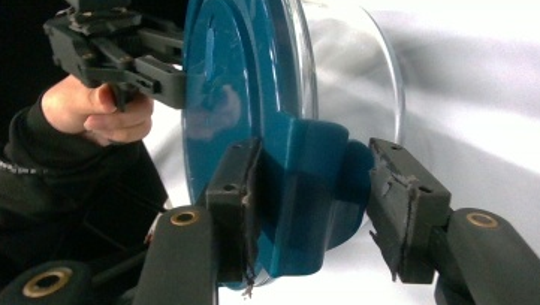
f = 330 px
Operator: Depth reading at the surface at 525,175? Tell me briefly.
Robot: The depth of the surface at 525,175 is 4.8 in.
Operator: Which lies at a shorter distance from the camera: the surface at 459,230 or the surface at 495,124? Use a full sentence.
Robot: Between the surface at 459,230 and the surface at 495,124, the lens is nearest to the surface at 459,230.
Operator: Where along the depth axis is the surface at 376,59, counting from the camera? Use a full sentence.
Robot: The z-distance from the camera to the surface at 376,59 is 7.9 in.
